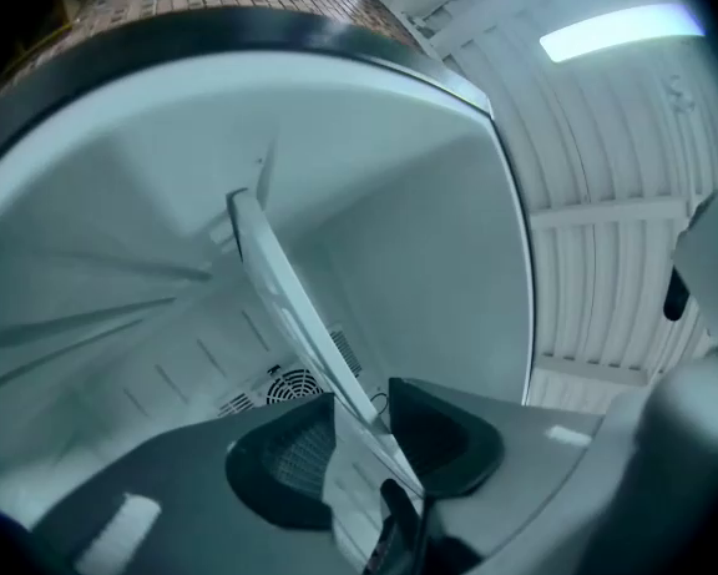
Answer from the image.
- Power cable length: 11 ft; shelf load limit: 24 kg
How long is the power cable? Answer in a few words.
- 11 ft
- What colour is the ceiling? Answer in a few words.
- White
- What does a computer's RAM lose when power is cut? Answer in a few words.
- Its stored data
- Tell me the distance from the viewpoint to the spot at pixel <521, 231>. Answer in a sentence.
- From the viewpoint of this photo, the spot at pixel <521, 231> is 8.0 cm away.
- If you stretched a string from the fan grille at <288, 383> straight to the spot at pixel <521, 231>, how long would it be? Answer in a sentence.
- The straight-line distance between the fan grille at <288, 383> and the spot at pixel <521, 231> is 24.7 cm.
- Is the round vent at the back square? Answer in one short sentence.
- No, the vent at the back with curved slots is round.
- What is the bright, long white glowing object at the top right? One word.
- Light
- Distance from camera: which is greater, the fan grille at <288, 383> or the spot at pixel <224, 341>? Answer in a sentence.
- Comparing how far the fan grille at <288, 383> and the spot at pixel <224, 341> are from the camera, the farther is the fan grille at <288, 383>.
